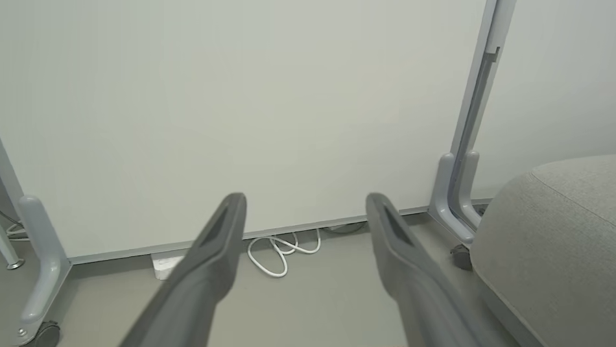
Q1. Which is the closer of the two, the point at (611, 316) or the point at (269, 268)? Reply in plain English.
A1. The point at (611, 316) is closest.

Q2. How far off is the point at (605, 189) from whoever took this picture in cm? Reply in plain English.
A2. Looks like 44.8 centimetres.

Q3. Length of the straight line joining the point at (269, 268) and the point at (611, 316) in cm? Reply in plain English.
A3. They're about 63.9 centimetres apart.

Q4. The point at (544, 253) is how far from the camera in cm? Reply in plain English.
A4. The point at (544, 253) sits about 46.8 centimetres away.

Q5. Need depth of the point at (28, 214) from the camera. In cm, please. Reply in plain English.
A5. Close to 62.8 centimetres.

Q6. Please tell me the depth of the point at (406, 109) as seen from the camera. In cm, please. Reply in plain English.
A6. That's 73.7 centimetres.

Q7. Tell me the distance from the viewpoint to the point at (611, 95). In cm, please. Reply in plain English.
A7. Maybe 87.0 centimetres.

